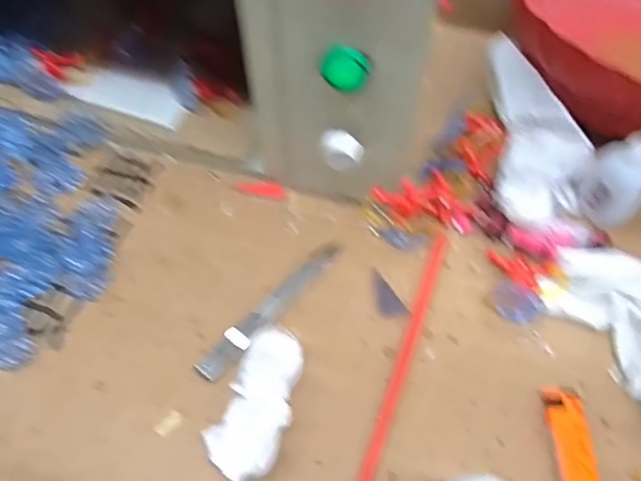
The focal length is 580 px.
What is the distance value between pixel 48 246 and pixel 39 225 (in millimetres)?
21

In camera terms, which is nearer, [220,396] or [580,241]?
[220,396]

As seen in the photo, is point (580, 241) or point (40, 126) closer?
point (580, 241)

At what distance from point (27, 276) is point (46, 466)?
0.135 metres

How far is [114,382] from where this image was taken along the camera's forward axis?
38.8 cm

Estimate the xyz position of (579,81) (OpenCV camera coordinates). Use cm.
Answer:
(18.7, -11.4, 42.1)

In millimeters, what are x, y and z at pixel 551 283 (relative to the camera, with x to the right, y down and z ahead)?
(167, 31, 418)

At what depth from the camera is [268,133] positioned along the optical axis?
43.4 centimetres

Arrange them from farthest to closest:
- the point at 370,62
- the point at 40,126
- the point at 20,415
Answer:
the point at 40,126 → the point at 20,415 → the point at 370,62

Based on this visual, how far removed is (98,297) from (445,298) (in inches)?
9.81

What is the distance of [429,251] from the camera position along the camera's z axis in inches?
17.31

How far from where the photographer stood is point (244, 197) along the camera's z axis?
0.461 m

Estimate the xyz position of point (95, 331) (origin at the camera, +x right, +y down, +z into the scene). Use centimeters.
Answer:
(-15.6, 6.3, 40.8)

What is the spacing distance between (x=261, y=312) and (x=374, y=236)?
10.4 centimetres

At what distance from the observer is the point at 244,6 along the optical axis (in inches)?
13.18

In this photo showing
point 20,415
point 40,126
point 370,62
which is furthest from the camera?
point 40,126

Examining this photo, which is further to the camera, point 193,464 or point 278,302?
point 278,302

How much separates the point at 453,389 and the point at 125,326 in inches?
8.94

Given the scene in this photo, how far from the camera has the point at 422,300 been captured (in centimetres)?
41.9

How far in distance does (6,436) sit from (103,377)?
0.069 meters

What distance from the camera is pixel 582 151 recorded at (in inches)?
17.27

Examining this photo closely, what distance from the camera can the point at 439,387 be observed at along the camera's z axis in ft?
1.248

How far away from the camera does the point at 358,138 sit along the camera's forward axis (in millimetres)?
390
